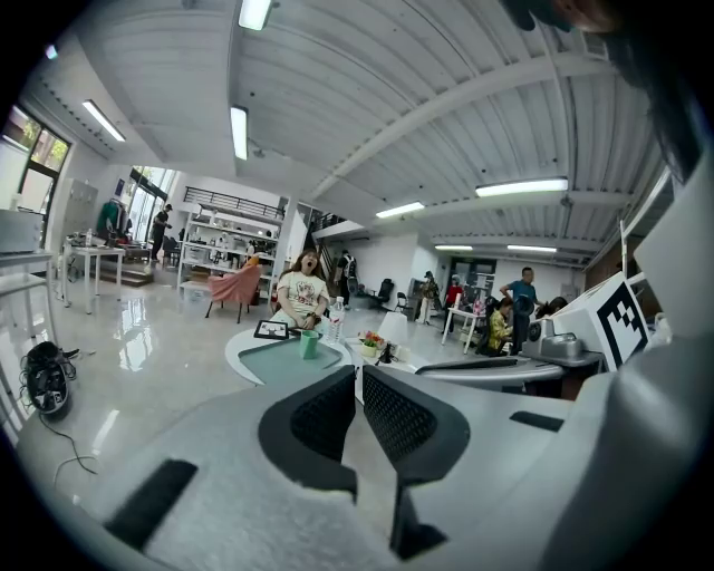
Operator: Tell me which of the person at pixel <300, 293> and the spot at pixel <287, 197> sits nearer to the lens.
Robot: The nearer one is the person at pixel <300, 293>.
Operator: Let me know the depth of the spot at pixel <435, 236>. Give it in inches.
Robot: The depth is 195.8 in.
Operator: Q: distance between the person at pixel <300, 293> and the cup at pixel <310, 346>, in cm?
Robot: ~89.9 cm
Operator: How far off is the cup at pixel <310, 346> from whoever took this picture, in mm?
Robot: Approximately 563 mm.
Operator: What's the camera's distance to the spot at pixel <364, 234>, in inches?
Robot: It's about 233.6 in away.
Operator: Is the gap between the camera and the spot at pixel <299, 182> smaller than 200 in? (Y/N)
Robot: Y.
